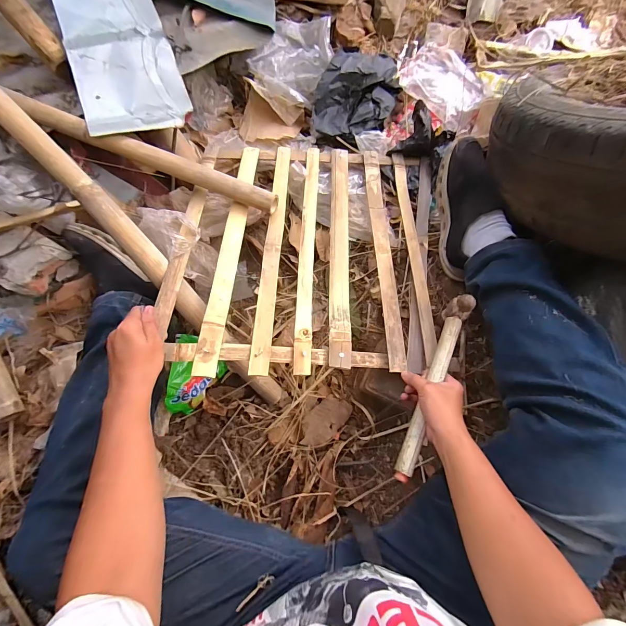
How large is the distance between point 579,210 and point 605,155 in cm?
8.1

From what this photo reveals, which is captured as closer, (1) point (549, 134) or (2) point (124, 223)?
(1) point (549, 134)

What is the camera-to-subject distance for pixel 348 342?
0.542 m

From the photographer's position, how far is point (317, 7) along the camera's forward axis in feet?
2.738

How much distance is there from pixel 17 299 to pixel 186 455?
0.479 m

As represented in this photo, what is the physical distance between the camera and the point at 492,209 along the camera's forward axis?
58.7 cm

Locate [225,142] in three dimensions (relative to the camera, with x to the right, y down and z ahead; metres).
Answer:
(-0.211, -0.415, 0.791)

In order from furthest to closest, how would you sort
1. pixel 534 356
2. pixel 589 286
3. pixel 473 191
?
pixel 473 191 > pixel 589 286 > pixel 534 356

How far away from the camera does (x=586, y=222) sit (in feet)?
1.534

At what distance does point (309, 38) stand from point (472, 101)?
0.444 m

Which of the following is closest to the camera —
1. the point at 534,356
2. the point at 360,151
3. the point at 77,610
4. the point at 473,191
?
the point at 77,610

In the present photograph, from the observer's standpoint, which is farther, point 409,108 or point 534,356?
point 409,108

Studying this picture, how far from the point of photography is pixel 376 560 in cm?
40.5

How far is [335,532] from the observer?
0.559 meters

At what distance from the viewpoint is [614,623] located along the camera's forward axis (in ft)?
0.904

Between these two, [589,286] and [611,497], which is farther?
[589,286]

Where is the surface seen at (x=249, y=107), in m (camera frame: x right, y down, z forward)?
(-0.161, -0.525, 0.830)

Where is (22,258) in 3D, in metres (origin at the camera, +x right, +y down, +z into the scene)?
(-0.555, -0.104, 0.639)

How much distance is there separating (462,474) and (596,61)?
2.631 feet

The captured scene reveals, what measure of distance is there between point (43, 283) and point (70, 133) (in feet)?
0.994

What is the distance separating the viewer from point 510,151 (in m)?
0.523

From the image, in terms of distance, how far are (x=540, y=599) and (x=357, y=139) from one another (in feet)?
2.716

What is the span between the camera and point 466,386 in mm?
622
